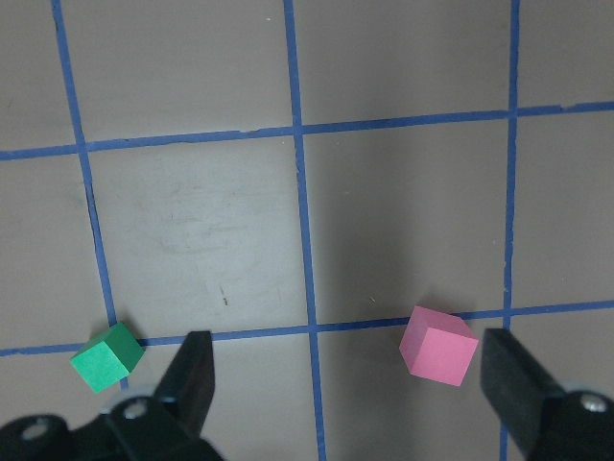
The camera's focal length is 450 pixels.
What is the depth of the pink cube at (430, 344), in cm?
50.1
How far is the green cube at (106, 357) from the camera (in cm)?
50.5
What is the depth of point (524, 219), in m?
0.522
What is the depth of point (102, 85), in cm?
47.6
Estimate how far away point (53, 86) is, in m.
0.474
